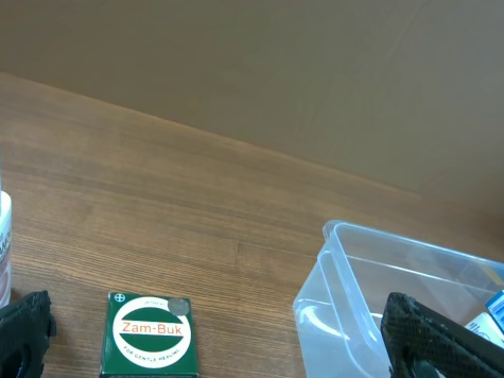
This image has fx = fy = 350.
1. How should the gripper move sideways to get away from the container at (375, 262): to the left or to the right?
Left
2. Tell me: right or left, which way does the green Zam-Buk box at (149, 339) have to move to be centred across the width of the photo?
Right
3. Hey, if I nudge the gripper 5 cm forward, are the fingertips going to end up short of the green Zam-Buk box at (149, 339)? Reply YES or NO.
YES
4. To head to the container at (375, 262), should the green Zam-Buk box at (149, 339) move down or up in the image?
Up
